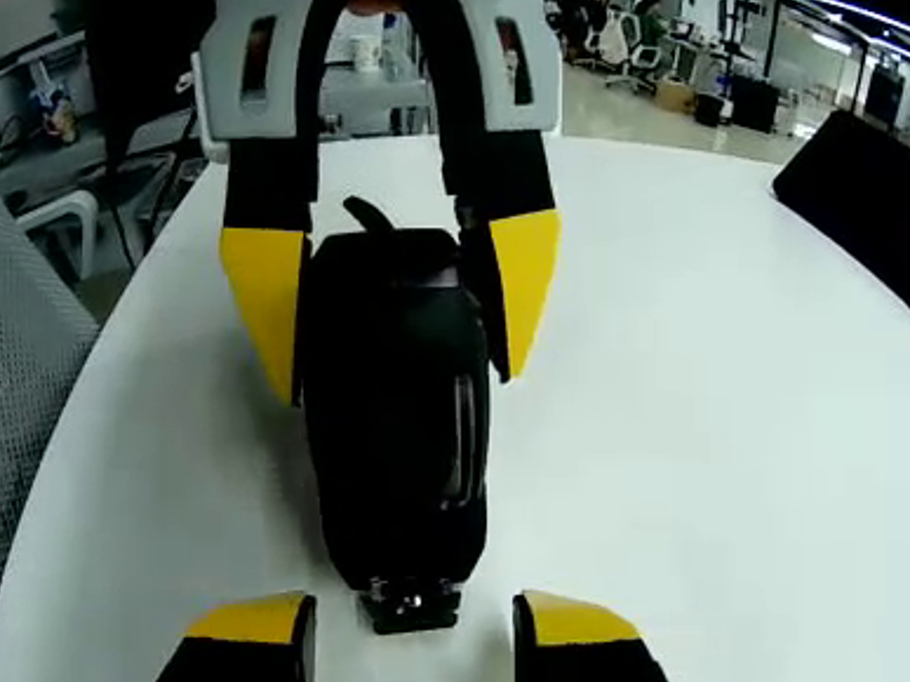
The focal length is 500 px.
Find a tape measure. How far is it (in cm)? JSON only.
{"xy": [393, 410], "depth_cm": 10.6}
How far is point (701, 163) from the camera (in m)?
0.43
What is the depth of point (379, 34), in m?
0.96
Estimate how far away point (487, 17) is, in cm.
10.5
